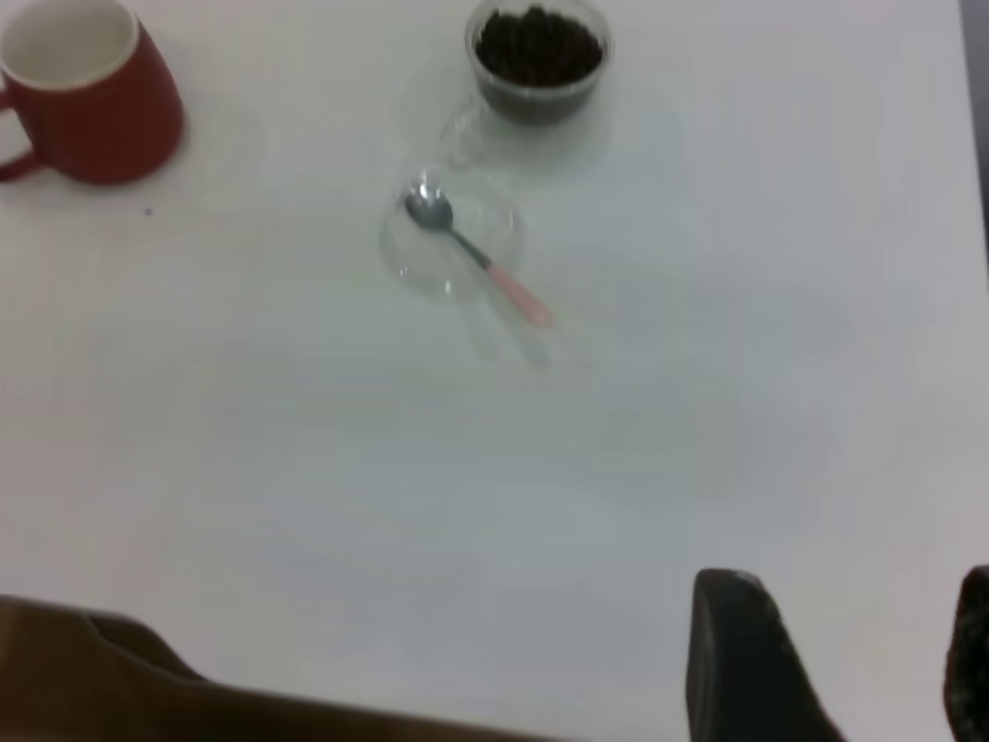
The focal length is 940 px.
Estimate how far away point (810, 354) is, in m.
0.542
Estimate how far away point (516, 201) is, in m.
0.579
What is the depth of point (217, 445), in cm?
50.5
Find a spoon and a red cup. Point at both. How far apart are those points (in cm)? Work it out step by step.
Spoon: at (427, 204), depth ≈ 57.3 cm
Red cup: at (90, 91), depth ≈ 51.7 cm
Difference in the image plane ≈ 18.7 cm
Depth difference = 57.3 − 51.7 = 5.6 cm
Distance = √(difference in the image plane² + depth difference²) = √(18.7² + 5.6²) = 19.5 cm
